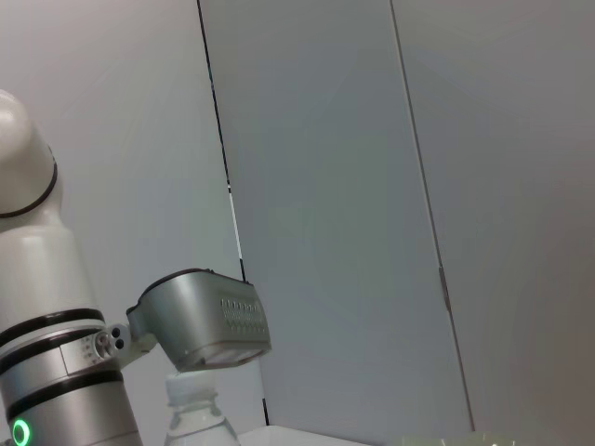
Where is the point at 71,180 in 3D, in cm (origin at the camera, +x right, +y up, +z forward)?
(-32.9, 6.1, 80.4)

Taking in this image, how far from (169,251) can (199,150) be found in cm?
17.3

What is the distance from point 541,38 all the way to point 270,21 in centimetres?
41.6

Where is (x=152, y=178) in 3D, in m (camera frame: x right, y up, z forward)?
(-0.234, 0.070, 0.871)

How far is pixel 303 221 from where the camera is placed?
799 millimetres

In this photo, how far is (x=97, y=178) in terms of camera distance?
825mm

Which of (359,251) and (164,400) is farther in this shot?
(164,400)

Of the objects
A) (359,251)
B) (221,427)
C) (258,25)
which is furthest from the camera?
(258,25)

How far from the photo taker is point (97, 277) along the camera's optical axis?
31.93 inches

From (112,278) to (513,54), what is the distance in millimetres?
603

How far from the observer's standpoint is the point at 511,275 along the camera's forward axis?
0.56m

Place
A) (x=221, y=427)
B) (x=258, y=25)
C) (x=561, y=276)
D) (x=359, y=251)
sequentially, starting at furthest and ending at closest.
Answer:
(x=258, y=25)
(x=359, y=251)
(x=561, y=276)
(x=221, y=427)

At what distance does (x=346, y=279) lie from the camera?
0.74m

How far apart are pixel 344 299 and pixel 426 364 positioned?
0.14m

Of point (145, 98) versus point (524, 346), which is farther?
point (145, 98)

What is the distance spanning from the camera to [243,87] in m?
0.88

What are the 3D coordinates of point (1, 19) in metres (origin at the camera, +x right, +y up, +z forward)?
(-0.415, 0.281, 0.779)

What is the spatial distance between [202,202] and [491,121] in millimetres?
501

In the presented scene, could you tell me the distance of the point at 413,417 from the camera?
2.217ft

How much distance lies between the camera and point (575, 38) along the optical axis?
19.22 inches

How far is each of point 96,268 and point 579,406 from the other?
0.63 metres

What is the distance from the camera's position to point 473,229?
0.59 meters

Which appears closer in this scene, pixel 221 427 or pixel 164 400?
pixel 221 427
